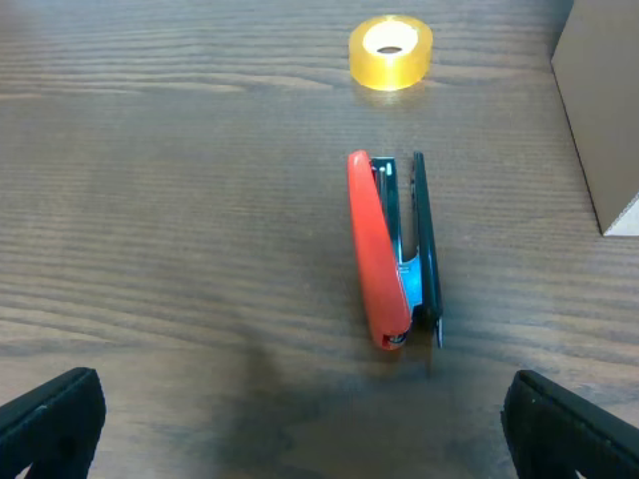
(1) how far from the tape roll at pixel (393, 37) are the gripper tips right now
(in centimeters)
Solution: 25.2
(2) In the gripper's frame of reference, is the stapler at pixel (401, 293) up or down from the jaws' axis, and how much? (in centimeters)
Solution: down 2.5
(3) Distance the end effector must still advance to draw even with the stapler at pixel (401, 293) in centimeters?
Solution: 7.9
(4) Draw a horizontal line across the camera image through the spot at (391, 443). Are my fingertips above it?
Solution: yes
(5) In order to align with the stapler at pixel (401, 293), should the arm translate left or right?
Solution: right
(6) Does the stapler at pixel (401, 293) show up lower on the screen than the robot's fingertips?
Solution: no
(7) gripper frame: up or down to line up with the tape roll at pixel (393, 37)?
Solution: up
